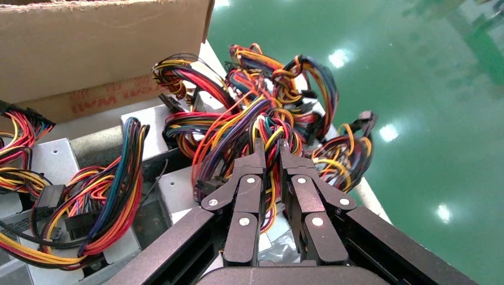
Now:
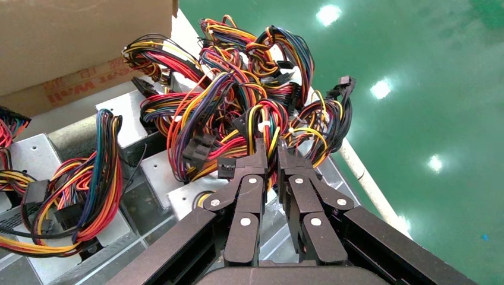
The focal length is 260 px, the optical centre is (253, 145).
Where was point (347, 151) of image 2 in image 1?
[363, 187]
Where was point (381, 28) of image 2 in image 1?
[392, 74]
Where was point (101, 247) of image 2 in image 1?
[106, 264]
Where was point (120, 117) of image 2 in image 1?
[147, 127]
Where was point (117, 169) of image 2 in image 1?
[138, 180]
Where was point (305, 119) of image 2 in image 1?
[329, 152]
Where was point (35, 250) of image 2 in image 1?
[39, 258]
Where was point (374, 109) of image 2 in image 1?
[383, 151]
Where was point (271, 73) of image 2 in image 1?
[295, 101]
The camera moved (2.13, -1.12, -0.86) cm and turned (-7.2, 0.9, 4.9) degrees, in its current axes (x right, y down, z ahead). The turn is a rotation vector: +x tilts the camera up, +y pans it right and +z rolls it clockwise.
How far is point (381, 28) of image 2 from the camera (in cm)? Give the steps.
Same point in image 1: (392, 74)
Lens distortion: small
Without the rotation = (392, 74) rotated by (7.2, -0.9, -4.9) degrees = (385, 26)
Shift in x = 385 - 381 = 4 px, too small to triangulate
Depth by eye: about 189.1 cm
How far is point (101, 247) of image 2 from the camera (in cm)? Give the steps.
Same point in image 1: (106, 264)
Lens distortion: small
Without the rotation = (106, 264) rotated by (7.2, -0.9, -4.9) degrees = (117, 239)
Shift in x = 117 - 101 = 16 px
Pixels from centre = 117 - 253 = -136 px
Depth = (focal length * move right - pixels from centre * move ahead) / shift = (260 * 2.13 - (-136) * (-0.86)) / 16 = (553.8 - 116.96) / 16 = 436.84 / 16 = 27.3 cm
